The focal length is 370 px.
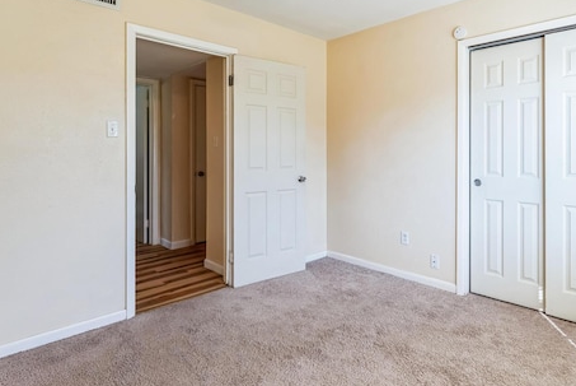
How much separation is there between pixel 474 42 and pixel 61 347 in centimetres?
352

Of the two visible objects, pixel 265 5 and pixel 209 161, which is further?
pixel 209 161

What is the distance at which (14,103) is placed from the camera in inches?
89.9

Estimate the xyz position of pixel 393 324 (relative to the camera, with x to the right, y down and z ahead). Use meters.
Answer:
(0.73, 0.89, 2.54)

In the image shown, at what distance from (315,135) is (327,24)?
113 centimetres

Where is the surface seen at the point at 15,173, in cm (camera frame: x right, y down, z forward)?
(-158, -12, 232)

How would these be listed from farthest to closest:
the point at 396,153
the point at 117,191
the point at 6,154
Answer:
the point at 396,153
the point at 117,191
the point at 6,154

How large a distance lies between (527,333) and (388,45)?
2.58 m

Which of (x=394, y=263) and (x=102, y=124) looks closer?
(x=102, y=124)

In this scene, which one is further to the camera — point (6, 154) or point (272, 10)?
point (272, 10)

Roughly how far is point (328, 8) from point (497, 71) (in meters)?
1.47

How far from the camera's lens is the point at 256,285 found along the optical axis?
11.0 ft

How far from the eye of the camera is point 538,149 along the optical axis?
8.22ft

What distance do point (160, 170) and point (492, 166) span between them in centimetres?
392

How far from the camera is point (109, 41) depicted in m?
2.55

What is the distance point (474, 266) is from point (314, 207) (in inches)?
67.0

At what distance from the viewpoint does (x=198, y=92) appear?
4.89 metres

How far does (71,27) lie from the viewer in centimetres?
241

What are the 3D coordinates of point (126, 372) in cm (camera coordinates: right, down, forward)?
(-84, 94, 214)

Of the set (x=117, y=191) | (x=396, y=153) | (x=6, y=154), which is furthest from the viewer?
(x=396, y=153)

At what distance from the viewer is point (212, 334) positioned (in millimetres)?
2512

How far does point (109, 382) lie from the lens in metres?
2.05

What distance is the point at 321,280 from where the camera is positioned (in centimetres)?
343
